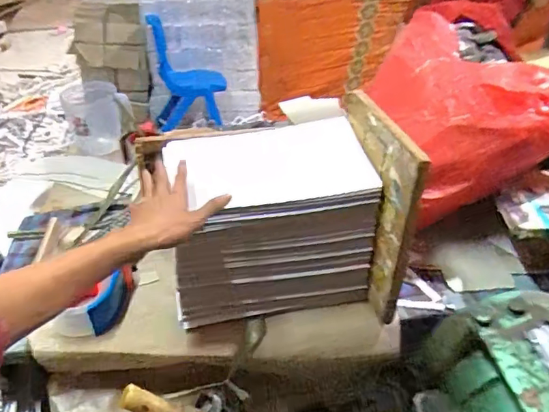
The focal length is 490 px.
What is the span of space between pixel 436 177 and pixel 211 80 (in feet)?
4.878

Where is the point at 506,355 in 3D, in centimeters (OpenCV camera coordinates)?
(25.8, 16.6, 55.6)

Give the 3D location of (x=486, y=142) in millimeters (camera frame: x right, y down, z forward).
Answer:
(338, -100, 803)

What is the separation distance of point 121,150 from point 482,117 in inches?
33.26

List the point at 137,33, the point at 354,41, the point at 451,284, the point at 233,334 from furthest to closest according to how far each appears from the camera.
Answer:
the point at 354,41, the point at 137,33, the point at 451,284, the point at 233,334

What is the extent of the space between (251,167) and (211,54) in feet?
5.118

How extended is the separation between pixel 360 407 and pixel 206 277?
1.478 feet

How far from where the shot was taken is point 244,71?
240.3 centimetres

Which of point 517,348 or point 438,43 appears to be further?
point 438,43

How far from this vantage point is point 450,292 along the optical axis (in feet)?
2.728

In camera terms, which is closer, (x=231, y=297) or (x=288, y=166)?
(x=231, y=297)

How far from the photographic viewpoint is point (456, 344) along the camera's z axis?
2.167 feet

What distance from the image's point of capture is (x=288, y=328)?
2.500 ft

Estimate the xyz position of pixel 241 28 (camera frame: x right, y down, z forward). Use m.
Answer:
(-0.157, -0.820, 2.289)

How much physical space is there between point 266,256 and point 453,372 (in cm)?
29.6

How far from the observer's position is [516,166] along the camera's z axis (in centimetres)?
82.7

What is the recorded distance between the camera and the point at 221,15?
87.62 inches

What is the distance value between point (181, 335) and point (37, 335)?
8.59 inches

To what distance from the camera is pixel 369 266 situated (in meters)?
0.774

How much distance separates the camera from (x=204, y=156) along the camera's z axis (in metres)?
0.853

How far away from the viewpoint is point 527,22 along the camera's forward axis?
2.256 metres

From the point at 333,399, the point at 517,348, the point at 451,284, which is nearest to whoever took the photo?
the point at 517,348

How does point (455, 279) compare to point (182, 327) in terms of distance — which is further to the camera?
point (455, 279)
